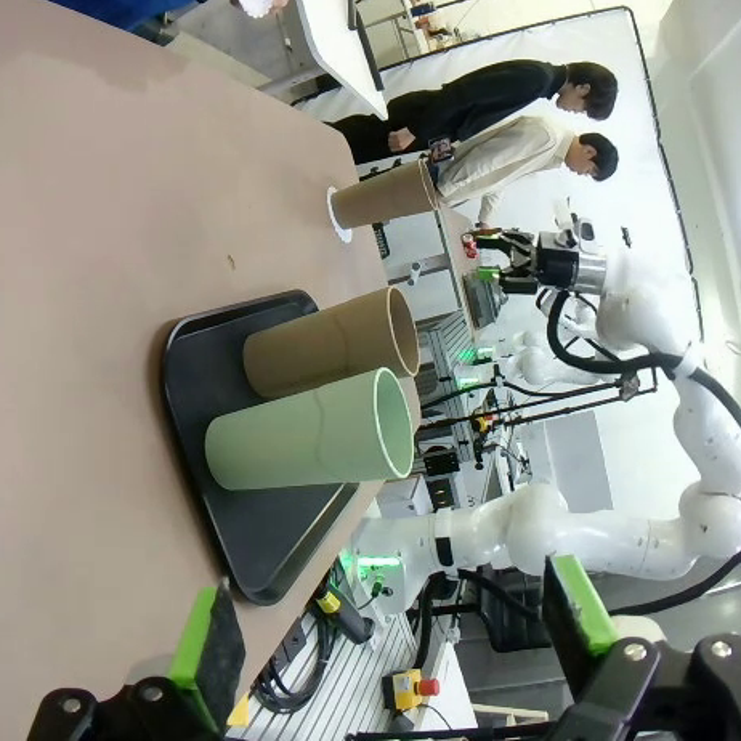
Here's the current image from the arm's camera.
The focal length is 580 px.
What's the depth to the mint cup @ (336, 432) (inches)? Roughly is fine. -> 16 in
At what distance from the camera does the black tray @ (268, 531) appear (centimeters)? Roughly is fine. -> 53 cm
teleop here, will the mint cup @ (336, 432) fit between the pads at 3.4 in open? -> yes
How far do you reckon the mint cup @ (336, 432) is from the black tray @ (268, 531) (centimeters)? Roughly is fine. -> 18 cm
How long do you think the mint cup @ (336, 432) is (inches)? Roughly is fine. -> 7 in
